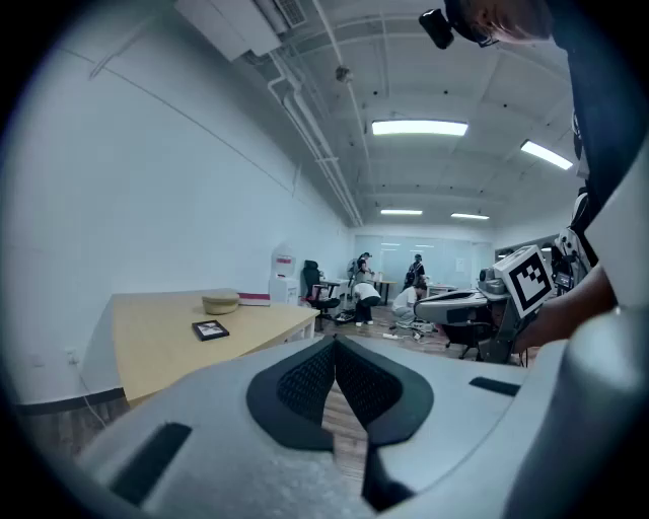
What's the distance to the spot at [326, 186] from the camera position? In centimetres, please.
356.6cm
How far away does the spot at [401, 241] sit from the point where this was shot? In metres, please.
5.181m
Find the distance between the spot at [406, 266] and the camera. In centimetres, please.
504.2cm
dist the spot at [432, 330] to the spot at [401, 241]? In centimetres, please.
349.8cm
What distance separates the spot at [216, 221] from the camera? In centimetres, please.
121.7cm
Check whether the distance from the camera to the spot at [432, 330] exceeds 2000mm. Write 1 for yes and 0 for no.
1
